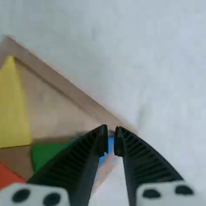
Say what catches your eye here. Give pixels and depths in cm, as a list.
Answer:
- tray (60,82): 15.3 cm

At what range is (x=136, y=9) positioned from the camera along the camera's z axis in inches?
5.80

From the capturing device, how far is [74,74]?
155 mm

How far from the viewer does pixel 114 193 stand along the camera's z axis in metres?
0.167

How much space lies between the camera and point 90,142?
114mm

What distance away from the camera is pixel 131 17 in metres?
0.148

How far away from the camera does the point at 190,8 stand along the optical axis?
14.6cm

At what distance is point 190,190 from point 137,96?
0.092 meters

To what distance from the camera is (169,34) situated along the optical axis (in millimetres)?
149

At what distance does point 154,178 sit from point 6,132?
0.408ft

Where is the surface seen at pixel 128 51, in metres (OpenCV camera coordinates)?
(0.020, -0.041, 0.152)

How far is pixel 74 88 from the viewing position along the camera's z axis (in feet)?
0.502

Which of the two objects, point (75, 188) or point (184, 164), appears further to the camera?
point (184, 164)

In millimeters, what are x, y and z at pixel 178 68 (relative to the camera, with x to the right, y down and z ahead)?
(61, -28, 152)

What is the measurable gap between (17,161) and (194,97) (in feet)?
0.506

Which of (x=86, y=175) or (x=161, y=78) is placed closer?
(x=86, y=175)

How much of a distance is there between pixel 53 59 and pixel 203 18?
12.1cm

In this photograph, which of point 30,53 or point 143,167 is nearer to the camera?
point 143,167
